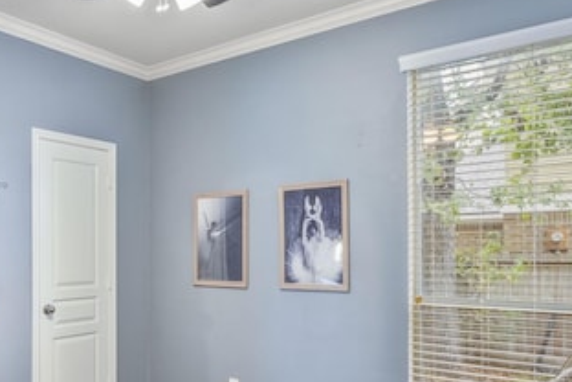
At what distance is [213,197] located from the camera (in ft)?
13.3

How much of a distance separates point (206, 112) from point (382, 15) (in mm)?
1370

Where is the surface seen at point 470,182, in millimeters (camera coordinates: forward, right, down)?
(3183, 941, -28)

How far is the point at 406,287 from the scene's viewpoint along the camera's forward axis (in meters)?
3.29

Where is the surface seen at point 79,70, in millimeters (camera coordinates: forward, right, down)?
(3846, -1472, -857)

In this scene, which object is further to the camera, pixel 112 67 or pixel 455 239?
pixel 112 67

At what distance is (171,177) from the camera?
4294 millimetres

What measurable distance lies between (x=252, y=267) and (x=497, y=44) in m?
1.91

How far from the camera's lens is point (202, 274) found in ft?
13.2

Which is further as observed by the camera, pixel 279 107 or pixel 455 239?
pixel 279 107

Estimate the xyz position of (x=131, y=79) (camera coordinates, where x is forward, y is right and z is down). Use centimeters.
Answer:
(433, -123, -87)

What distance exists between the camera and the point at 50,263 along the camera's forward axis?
138 inches

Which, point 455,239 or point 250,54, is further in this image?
point 250,54

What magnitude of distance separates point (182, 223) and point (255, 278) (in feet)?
2.58

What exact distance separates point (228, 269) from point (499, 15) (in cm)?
218

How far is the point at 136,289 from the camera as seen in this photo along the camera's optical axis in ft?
13.8

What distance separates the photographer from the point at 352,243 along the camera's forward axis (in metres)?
3.47

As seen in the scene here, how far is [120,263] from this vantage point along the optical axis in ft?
13.3

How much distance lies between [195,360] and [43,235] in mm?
1456

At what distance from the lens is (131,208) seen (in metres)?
4.21

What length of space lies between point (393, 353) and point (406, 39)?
5.89 feet
